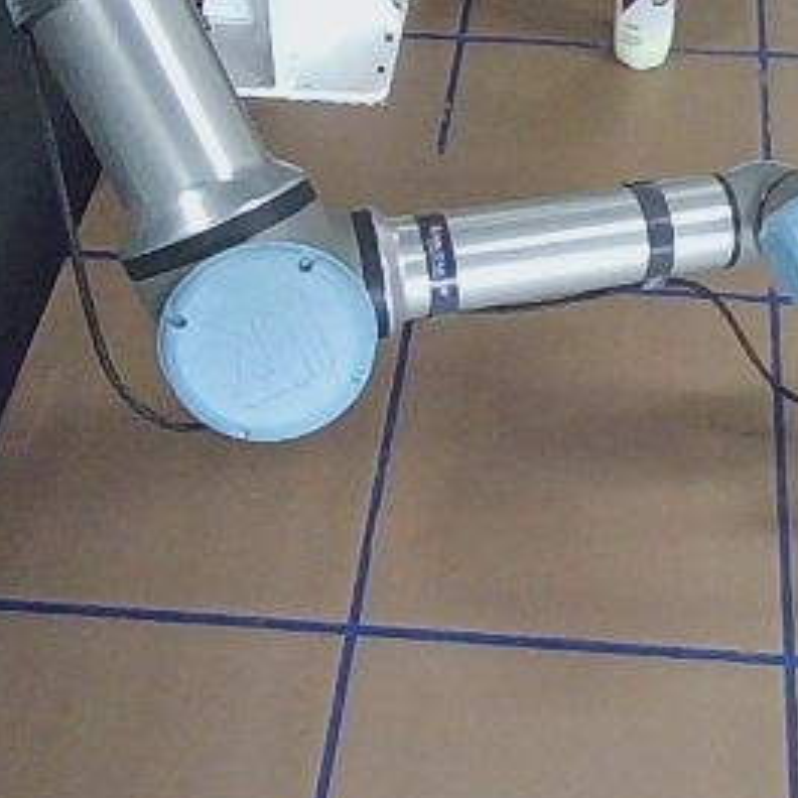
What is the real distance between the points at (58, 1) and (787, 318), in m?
0.840
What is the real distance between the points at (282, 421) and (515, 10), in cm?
100.7
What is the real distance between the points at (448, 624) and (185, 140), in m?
0.575
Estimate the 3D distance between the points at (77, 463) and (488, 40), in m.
0.737
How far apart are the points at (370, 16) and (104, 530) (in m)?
0.723
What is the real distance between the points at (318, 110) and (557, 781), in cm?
84.9
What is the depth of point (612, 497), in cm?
109.4
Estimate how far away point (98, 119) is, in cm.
59.8
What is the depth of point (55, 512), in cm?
108.9
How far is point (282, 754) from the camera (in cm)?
95.9
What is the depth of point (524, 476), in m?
1.109
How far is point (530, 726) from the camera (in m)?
0.971
